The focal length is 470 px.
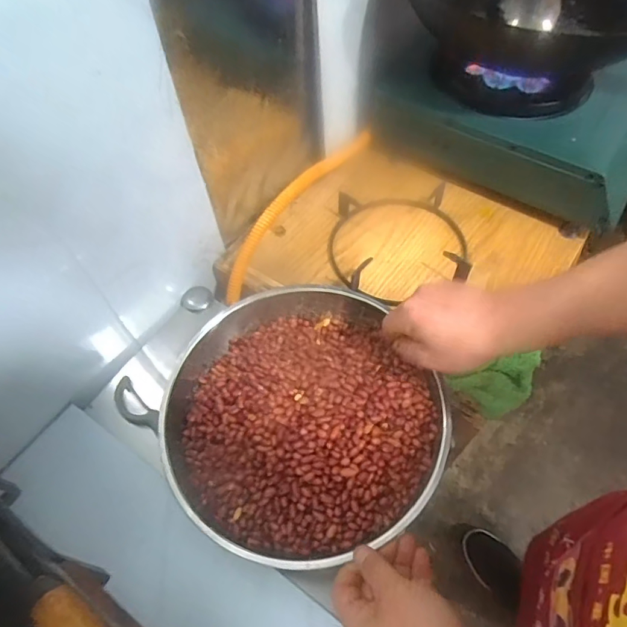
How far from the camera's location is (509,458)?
1298 millimetres

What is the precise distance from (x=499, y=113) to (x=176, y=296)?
504mm

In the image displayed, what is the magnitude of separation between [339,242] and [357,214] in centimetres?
5.9

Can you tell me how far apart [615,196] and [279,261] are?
436 mm

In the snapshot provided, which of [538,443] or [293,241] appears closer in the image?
[293,241]

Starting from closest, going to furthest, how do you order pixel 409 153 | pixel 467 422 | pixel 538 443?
pixel 467 422
pixel 409 153
pixel 538 443

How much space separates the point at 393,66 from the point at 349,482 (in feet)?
1.818

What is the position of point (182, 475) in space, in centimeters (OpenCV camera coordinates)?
(-13.1, 16.2, 47.2)

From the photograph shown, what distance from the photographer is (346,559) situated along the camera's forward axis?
39.9cm

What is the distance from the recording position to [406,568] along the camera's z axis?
1.312ft

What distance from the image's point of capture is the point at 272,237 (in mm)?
667

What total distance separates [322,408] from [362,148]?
1.441ft

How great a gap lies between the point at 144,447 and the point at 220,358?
0.130 meters

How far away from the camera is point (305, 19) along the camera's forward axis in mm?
573

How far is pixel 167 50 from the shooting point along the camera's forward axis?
428 millimetres

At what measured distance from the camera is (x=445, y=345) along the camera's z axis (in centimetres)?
40.0

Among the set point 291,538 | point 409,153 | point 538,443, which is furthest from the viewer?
point 538,443

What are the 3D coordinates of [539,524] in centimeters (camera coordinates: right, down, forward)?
(59.4, 55.5, 123.8)

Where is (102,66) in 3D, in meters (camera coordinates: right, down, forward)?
(-0.180, -0.210, 0.401)

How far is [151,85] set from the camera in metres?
0.438

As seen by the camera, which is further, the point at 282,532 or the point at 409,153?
the point at 409,153

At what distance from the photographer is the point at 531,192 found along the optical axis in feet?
2.109
